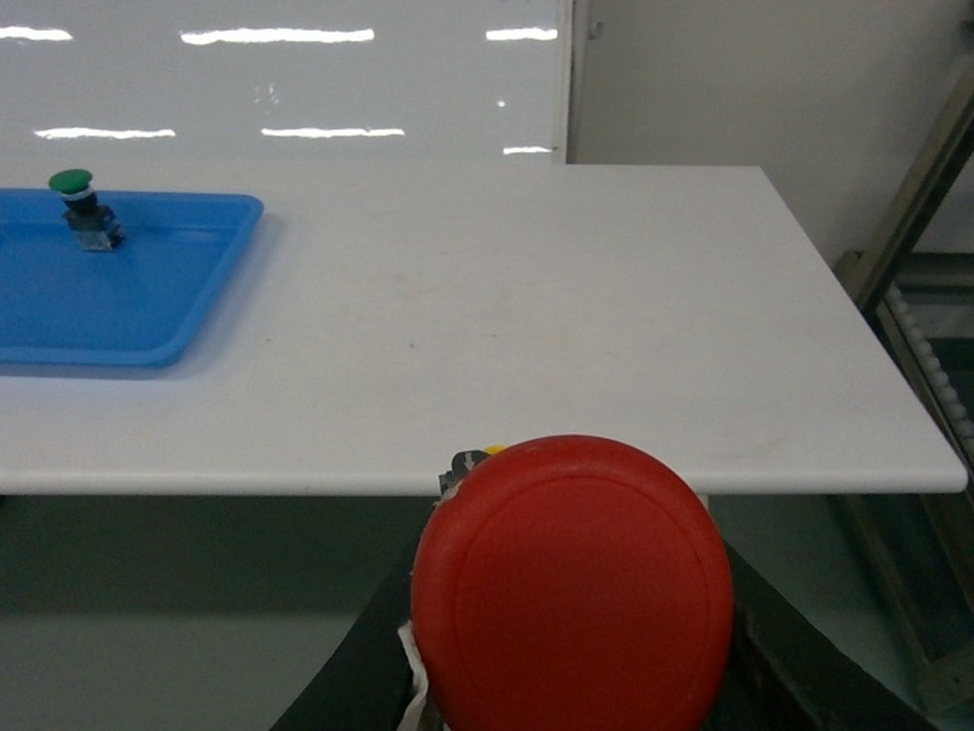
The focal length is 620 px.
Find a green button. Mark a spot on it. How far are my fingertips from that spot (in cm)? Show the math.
Where the fingertips would meet: at (552, 523), depth ≈ 10.0 cm
Green button: at (69, 181), depth ≈ 58.4 cm
Forward = object depth - fingertip depth = 58.4 - 10.0 = 48.4 cm
Right of the fingertips ≈ -41.7 cm
Down from the fingertips ≈ -21.6 cm
Straight-line distance = √(forward² + right² + down²) = √(48.4² + (-41.7)² + (-21.6)²) = 67.4 cm
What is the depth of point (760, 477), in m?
0.463
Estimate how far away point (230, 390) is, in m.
0.504
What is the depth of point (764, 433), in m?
0.489
